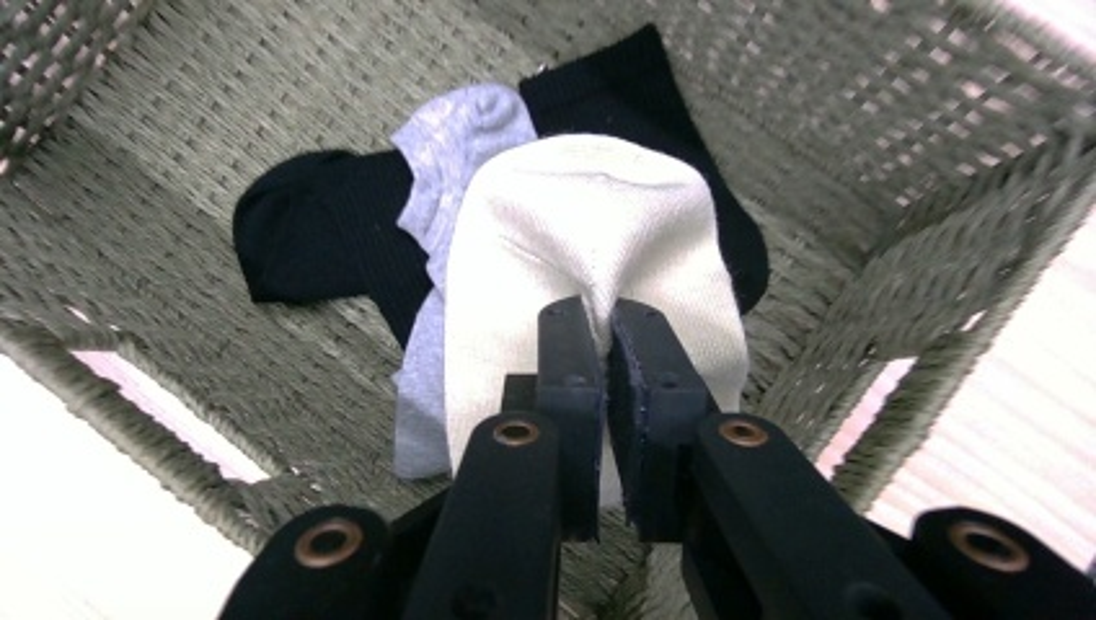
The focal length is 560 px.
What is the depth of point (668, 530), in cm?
8.2
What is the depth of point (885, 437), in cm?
16.4
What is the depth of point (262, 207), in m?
0.274
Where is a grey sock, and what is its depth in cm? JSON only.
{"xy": [474, 122], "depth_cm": 26.3}
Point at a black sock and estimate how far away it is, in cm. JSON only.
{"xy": [324, 249], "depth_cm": 27.0}
